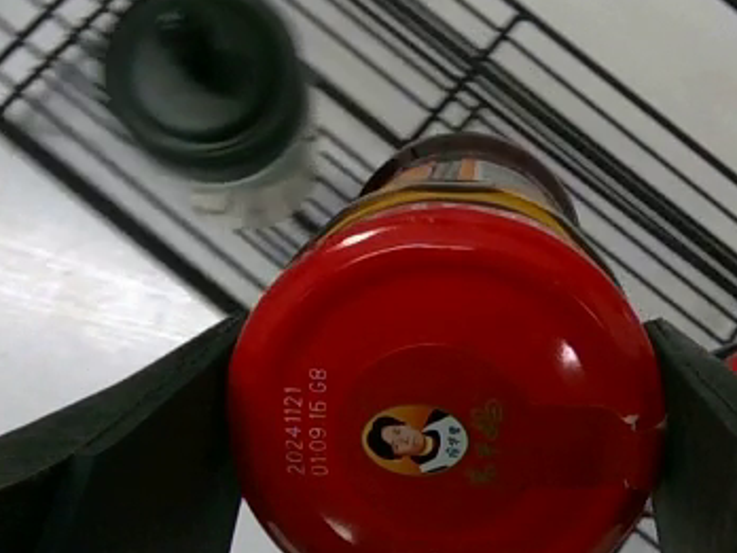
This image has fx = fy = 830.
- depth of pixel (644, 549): 484 mm
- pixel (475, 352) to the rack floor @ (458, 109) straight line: 418 mm
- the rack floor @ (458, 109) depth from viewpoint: 515 mm
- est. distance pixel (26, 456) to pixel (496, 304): 59 mm
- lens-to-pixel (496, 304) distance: 114 mm
